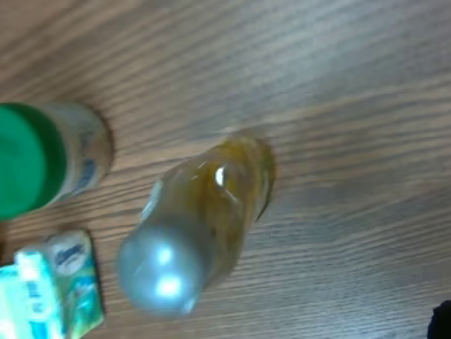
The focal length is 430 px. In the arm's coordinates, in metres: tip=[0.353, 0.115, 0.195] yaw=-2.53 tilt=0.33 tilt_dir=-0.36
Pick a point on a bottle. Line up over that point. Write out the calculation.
Bottle: pixel (178, 255)
Going straight down, the gripper lands at: (282, 165)
Error right in the image ≈ -0.023 m
Error up in the image ≈ -0.003 m
Image right, in the arm's axes = (cos(yaw), sin(yaw)) = (cos(-2.53), sin(-2.53)) = (-0.819, -0.574)
Image up, in the arm's axes = (-sin(yaw), cos(yaw)) = (0.574, -0.819)
Move = error right × image right + error up × image up = -0.023 × (-0.819, -0.574) + (-0.003) × (0.574, -0.819) = (0.017, 0.016) m
Goal = tip + move = (0.353, 0.115) + (0.017, 0.016) = (0.370, 0.131) m
Distance to move = √(0.017² + 0.016²) = 0.023 m
Lined up already (within 0.02 m)? 0.023 ≥ 0.02, so no
